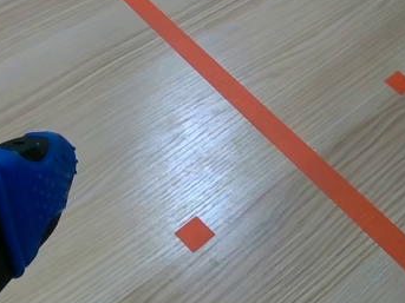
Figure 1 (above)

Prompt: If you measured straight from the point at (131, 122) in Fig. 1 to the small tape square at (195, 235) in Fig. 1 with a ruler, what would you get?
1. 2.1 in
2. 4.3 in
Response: 2

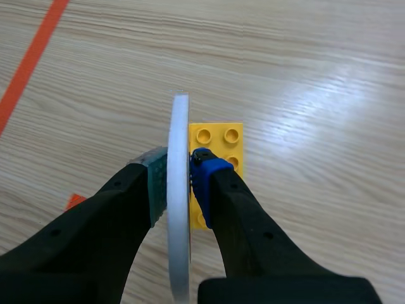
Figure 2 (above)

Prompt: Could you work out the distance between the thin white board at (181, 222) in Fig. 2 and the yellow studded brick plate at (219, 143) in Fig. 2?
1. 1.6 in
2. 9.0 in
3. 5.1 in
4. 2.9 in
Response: 4

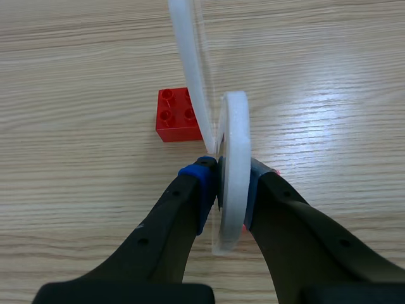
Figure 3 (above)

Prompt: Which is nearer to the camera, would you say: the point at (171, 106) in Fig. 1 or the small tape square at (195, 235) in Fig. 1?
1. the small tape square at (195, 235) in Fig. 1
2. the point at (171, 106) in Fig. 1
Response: 1

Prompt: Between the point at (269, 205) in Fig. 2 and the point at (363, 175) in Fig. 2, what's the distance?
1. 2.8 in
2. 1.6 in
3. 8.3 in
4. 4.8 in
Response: 1

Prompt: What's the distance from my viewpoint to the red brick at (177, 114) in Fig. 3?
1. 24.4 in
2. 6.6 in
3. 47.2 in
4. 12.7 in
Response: 2

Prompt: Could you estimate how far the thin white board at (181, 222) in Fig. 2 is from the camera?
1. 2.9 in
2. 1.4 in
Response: 1

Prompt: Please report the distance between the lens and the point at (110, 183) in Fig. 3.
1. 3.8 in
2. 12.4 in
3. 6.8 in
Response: 3

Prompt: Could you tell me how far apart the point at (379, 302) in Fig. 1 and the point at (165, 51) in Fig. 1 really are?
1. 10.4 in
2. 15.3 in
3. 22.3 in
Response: 1

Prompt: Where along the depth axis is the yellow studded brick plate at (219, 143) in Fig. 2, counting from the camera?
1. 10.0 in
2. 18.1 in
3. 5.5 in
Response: 3

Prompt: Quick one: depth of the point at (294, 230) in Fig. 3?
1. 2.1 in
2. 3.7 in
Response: 2

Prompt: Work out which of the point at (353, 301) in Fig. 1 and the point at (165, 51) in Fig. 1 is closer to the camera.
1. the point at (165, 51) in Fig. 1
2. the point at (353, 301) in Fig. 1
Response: 2

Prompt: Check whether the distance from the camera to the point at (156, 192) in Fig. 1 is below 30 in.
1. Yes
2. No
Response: 1

